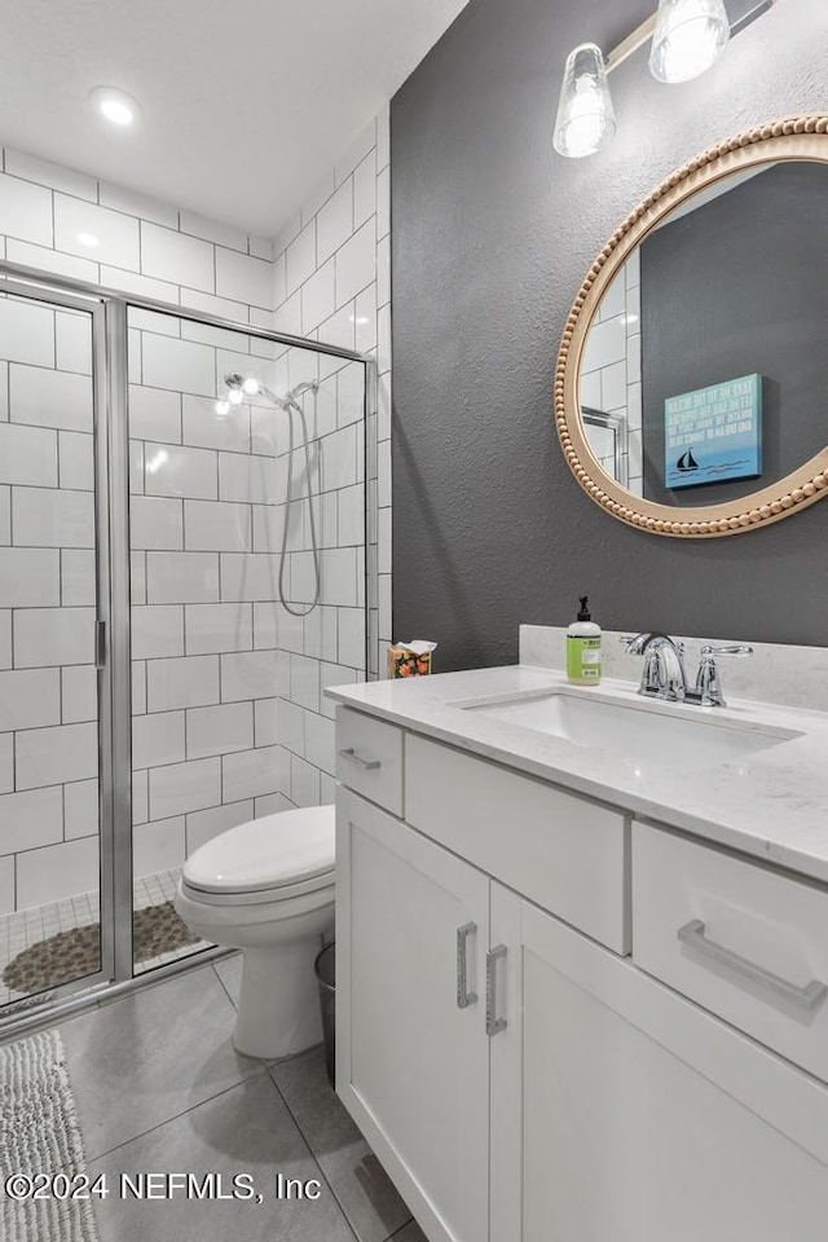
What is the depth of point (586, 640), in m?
1.229
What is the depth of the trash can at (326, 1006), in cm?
140.7
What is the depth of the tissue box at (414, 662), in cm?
167.4
